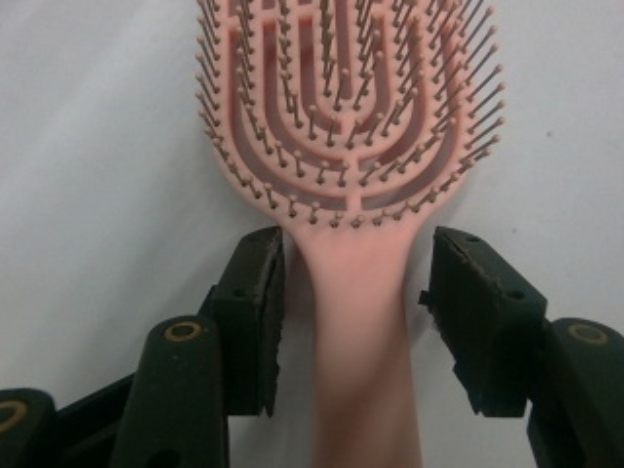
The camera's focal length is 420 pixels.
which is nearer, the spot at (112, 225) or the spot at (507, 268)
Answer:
the spot at (507, 268)
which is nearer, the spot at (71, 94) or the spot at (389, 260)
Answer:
the spot at (389, 260)
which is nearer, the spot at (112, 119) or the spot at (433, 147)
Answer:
the spot at (433, 147)
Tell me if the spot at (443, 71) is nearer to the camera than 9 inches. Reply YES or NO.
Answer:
YES
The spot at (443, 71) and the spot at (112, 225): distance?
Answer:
3.8 inches
